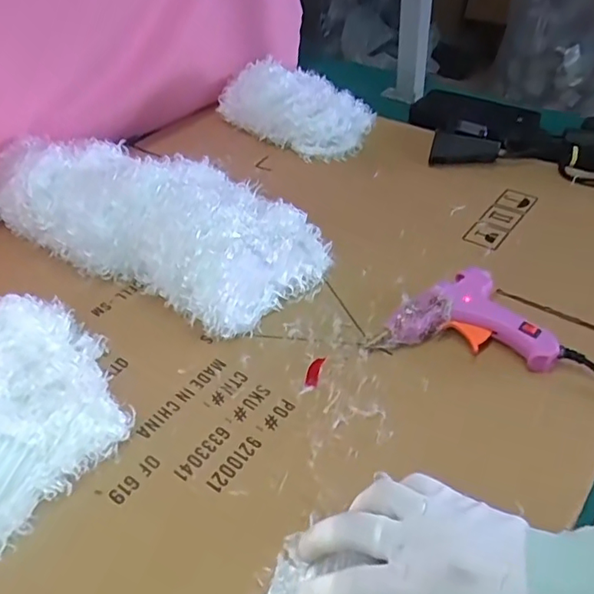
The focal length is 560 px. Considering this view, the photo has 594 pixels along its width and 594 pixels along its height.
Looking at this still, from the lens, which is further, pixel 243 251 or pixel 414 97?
pixel 414 97

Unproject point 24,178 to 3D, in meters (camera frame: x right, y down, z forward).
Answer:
(-0.271, -0.118, 0.555)

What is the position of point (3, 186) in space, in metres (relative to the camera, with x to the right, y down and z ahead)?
(-0.313, -0.117, 0.597)

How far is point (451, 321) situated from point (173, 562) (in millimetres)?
276

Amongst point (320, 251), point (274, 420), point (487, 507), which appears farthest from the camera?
point (320, 251)

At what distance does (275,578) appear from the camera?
328 millimetres

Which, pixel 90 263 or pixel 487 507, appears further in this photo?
pixel 90 263

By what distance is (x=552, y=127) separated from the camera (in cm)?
72.0

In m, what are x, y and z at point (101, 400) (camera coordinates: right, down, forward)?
(-0.141, 0.075, 0.405)

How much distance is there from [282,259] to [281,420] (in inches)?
6.11

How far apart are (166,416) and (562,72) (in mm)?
2560

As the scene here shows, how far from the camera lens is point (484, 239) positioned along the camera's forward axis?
1.845 ft

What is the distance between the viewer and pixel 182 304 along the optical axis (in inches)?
19.05

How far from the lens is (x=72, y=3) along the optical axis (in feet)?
2.396

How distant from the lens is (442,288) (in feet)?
1.547

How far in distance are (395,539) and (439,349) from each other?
19.0 cm

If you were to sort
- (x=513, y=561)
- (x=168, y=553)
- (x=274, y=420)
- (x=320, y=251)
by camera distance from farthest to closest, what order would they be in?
(x=320, y=251)
(x=274, y=420)
(x=168, y=553)
(x=513, y=561)

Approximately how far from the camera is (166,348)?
0.482 meters

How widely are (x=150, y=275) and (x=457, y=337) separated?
10.78 inches

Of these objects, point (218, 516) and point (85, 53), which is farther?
point (85, 53)

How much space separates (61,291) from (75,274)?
0.023 meters

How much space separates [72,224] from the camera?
537 millimetres

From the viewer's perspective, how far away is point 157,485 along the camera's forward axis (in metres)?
0.391
